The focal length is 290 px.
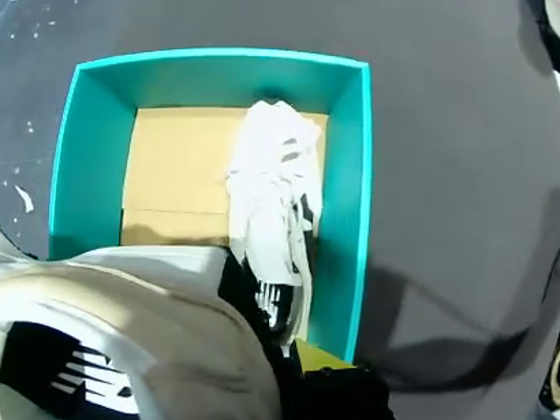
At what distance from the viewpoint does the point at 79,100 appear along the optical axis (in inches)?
9.36

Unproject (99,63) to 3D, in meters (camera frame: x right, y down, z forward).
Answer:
(-0.184, -0.155, 0.227)

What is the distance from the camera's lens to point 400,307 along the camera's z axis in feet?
1.228

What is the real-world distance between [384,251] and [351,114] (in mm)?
197

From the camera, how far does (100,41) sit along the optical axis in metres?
0.363

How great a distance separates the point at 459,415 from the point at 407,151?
1.654 ft

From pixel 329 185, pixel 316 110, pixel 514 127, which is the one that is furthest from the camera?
pixel 514 127

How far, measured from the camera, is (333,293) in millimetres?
281

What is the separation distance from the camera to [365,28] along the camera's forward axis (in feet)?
1.280

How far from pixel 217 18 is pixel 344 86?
0.253m

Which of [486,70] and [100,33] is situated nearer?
[100,33]

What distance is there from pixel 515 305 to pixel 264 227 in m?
0.499

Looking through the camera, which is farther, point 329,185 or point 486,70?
point 486,70

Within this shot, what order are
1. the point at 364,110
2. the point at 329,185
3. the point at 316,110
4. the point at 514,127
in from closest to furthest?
the point at 364,110 → the point at 329,185 → the point at 316,110 → the point at 514,127

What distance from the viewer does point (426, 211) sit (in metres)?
0.382

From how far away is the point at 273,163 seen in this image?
0.286 m

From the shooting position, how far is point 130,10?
369mm

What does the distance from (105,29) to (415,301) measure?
0.676 m

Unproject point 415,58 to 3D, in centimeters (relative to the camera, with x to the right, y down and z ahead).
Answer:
(22.1, -25.6, 39.3)

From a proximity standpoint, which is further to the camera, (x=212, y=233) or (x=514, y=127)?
(x=514, y=127)

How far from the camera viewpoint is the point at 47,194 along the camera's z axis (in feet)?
1.146

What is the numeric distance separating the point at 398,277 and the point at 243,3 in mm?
484

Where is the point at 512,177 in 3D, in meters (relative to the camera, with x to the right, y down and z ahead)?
(0.418, -0.070, 0.395)
